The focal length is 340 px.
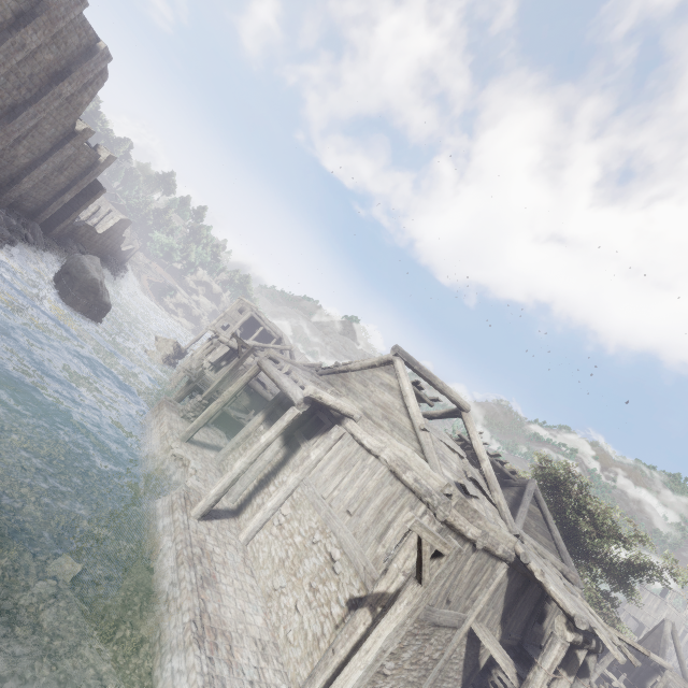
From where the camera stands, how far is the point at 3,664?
541 centimetres

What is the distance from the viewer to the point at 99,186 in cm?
3459

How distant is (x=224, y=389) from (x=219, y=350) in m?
14.5

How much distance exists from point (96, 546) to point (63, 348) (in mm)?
13138

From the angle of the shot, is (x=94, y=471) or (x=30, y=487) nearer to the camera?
(x=30, y=487)

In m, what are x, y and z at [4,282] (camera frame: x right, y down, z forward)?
(-18.58, -3.39, 18.84)

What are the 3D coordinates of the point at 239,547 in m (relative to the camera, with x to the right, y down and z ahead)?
(-3.41, 6.63, 11.19)

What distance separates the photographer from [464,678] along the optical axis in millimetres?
11938

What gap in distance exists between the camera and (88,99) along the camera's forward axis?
80.6ft

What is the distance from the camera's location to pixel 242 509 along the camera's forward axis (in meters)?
13.0

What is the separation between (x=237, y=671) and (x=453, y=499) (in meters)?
6.20

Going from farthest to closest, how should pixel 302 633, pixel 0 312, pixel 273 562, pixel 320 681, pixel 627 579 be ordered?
pixel 627 579 → pixel 0 312 → pixel 273 562 → pixel 302 633 → pixel 320 681

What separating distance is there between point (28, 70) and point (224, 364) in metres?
21.6

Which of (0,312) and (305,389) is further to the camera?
(0,312)

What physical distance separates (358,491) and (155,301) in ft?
220

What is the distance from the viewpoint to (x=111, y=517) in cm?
984

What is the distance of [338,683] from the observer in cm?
570

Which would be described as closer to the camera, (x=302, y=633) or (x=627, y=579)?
(x=302, y=633)

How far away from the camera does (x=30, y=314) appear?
59.4 ft

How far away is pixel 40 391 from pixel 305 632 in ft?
40.6

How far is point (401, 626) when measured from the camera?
5.76 m

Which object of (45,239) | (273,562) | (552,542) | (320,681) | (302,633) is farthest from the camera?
(45,239)

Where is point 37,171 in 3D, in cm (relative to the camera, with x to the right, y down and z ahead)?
(-2279, -1281, 2555)
